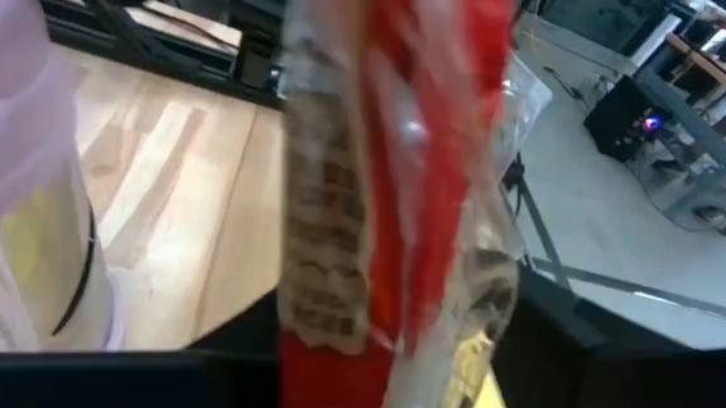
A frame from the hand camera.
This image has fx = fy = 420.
From where the picture was taken, the spot at pixel x=641, y=127 is about two hundred ninety-eight centimetres away.
The spot at pixel x=128, y=345 appears at a camera distance of thirty-one centimetres.
The distance from the camera to the spot at pixel x=144, y=362 is four centimetres.
The spot at pixel x=716, y=67 and the spot at pixel x=144, y=323 are three hundred sixty-one centimetres apart.
The distance between the lens and the spot at pixel x=144, y=323 is thirty-three centimetres.
The depth of the spot at pixel x=530, y=42 exceeds that of the spot at pixel x=716, y=67 by one hundred seventy-one centimetres.
